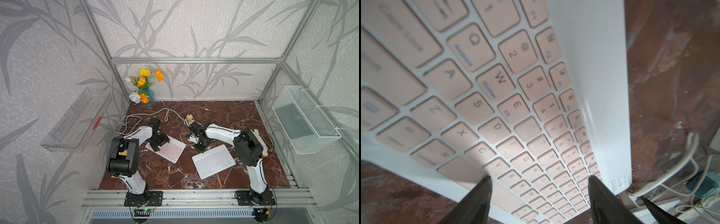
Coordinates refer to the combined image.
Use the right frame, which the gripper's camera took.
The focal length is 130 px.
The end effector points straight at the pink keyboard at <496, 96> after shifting 0.9 inches to the left and 2.5 inches up.
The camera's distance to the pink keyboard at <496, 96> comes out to 2.7 inches.
